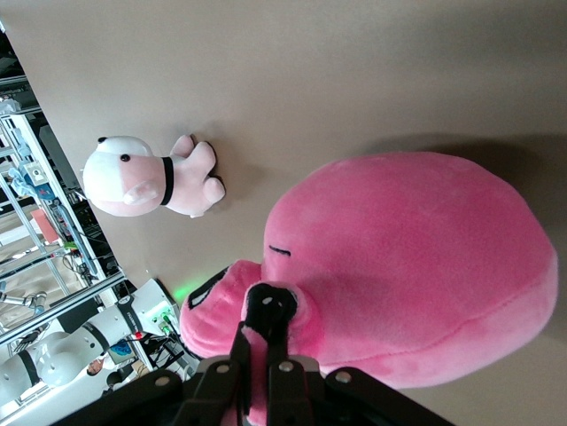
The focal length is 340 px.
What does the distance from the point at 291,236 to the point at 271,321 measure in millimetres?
66

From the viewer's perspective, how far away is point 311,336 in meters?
0.158

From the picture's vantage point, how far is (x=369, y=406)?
0.312 feet

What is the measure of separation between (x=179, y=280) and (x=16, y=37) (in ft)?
3.450

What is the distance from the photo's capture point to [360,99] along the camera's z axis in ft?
0.958

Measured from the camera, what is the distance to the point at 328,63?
0.982ft

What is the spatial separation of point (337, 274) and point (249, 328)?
0.057m

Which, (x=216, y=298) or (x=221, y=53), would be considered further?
(x=221, y=53)

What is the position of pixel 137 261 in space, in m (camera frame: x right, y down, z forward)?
(-0.575, 0.182, 1.327)

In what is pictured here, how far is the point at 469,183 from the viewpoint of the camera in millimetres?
196

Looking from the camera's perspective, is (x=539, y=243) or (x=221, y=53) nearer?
(x=539, y=243)

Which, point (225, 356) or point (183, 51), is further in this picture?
point (183, 51)

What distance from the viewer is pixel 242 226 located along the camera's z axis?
55.2 cm

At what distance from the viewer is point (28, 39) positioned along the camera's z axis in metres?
1.070

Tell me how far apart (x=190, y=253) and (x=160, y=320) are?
0.459 metres

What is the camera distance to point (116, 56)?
0.629m

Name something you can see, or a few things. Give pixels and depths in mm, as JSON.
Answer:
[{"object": "toy", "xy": [416, 266], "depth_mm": 171}, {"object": "animal", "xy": [146, 177], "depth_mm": 452}]

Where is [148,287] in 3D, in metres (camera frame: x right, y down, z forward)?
(-0.464, 0.248, 1.155)
